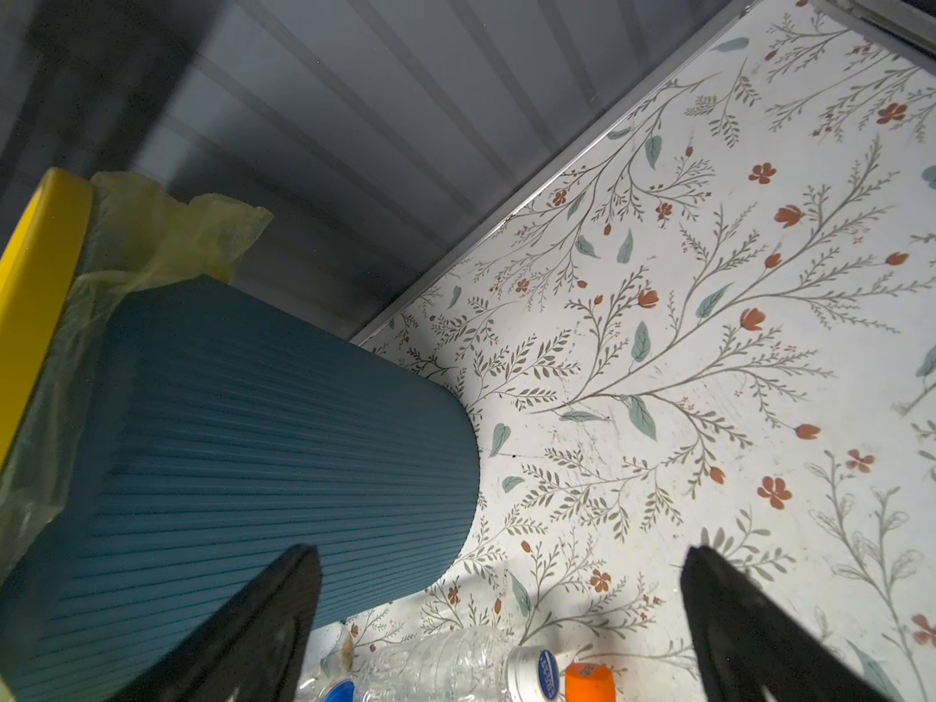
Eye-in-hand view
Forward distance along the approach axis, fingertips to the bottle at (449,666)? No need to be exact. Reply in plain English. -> The axial distance from the jaws to the bottle at (449,666) is 9 centimeters.
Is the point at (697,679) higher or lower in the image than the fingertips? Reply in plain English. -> In the image, the point at (697,679) appears lower than the fingertips.
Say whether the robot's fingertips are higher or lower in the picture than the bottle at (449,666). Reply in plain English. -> In the picture, the robot's fingertips appear higher than the bottle at (449,666).
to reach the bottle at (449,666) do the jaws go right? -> Nope.
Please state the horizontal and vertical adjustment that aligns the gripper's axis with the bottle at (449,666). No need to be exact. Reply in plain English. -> To line the gripper up with the bottle at (449,666) in its own frame, it should move 3 centimeters left and 23 centimeters down.
